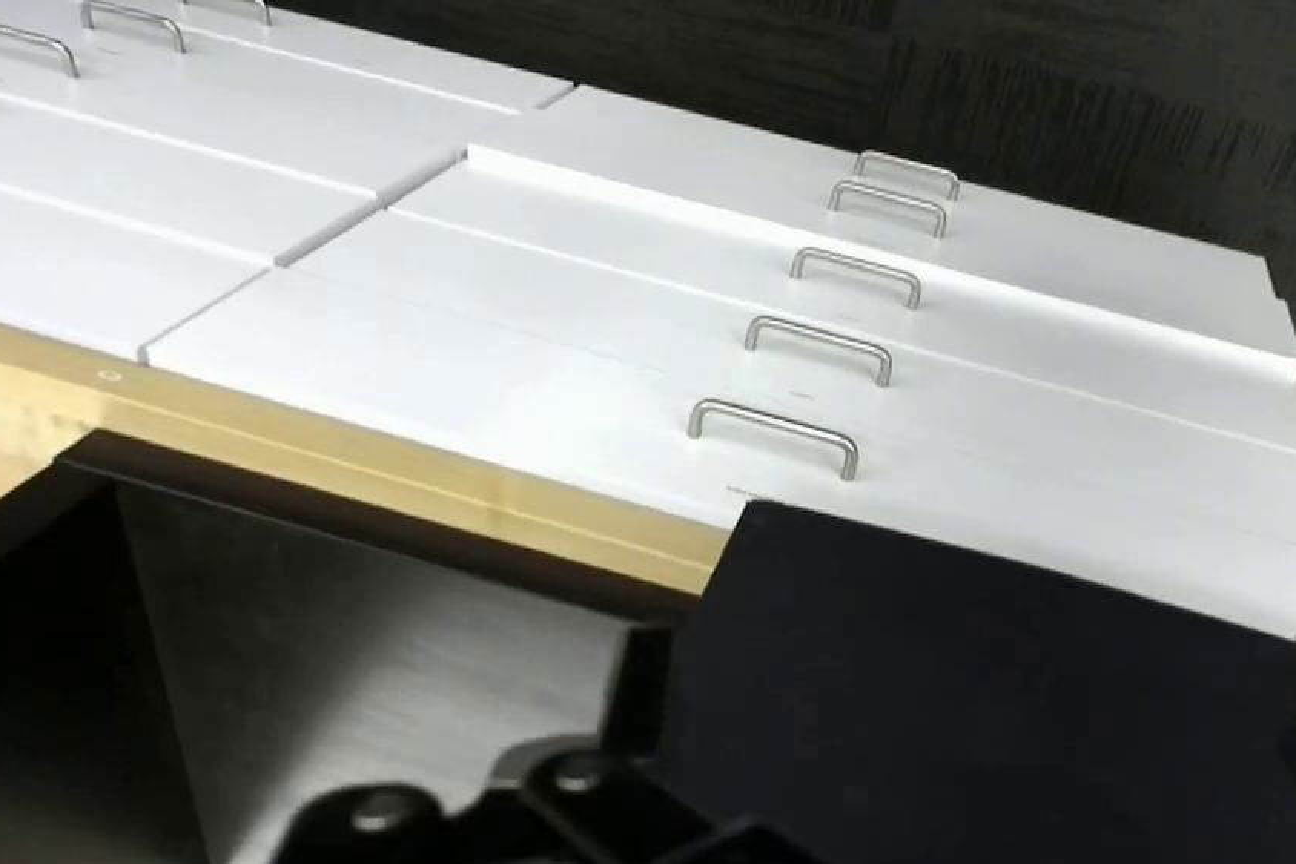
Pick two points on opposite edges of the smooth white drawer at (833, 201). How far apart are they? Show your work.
Actual span ≈ 75.7 cm
Edge pixels: (519, 122), (1289, 317)
Apparent span = √((1289 − 519)² + (317 − 122)²) = 794 px
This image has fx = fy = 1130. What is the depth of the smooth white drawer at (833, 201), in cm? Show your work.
Depth = focal length × actual span / apparent span = 1130 × 75.7 / 794 = 107.7 cm
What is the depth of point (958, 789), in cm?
41.0
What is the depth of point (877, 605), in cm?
49.1
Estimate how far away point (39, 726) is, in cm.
61.8
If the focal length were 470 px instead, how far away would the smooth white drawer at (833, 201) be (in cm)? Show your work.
Depth = focal length × actual span / apparent span = 470 × 75.7 / 794 = 44.8 cm
